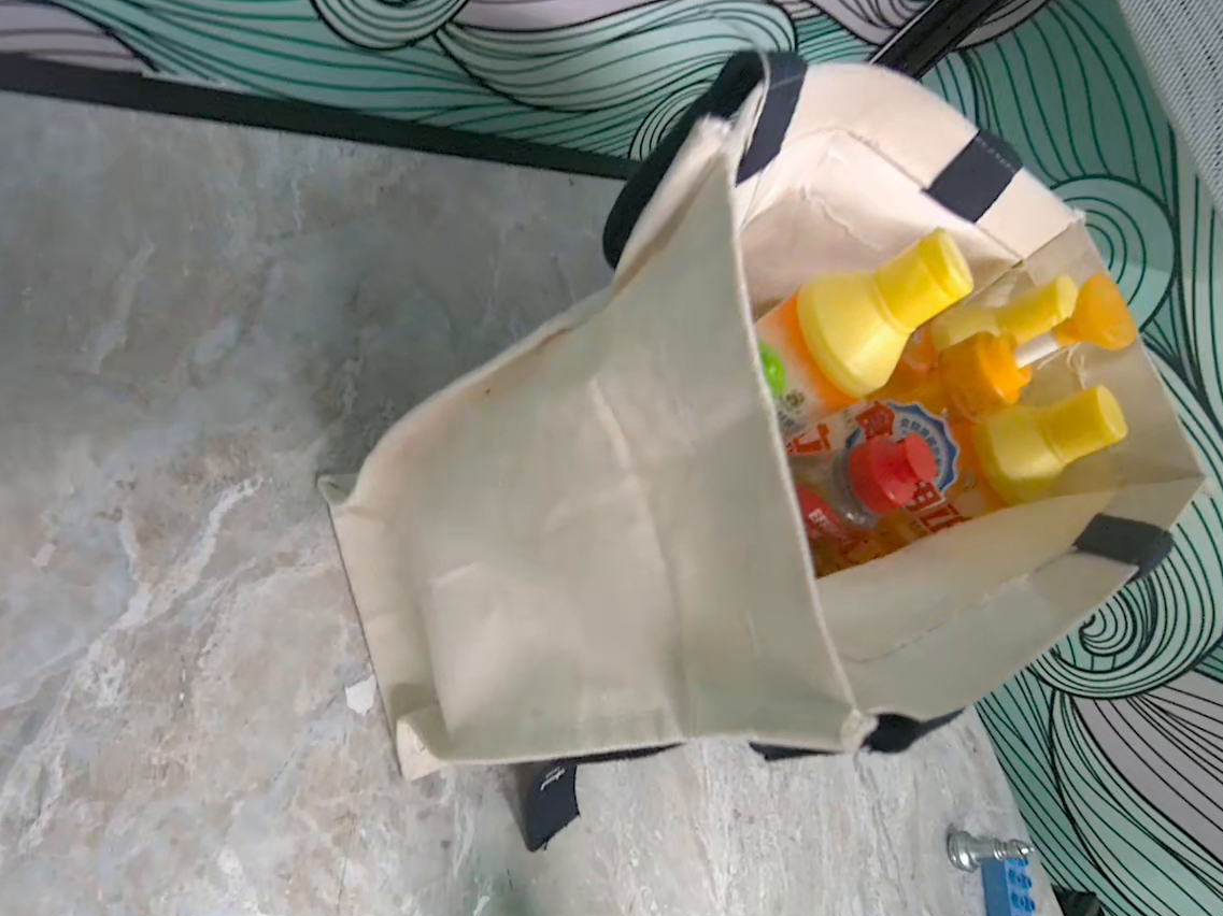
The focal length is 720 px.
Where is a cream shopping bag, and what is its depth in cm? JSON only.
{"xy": [578, 531], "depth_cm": 23.2}
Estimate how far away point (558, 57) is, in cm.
52.8
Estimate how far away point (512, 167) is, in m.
0.54
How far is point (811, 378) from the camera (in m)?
0.32
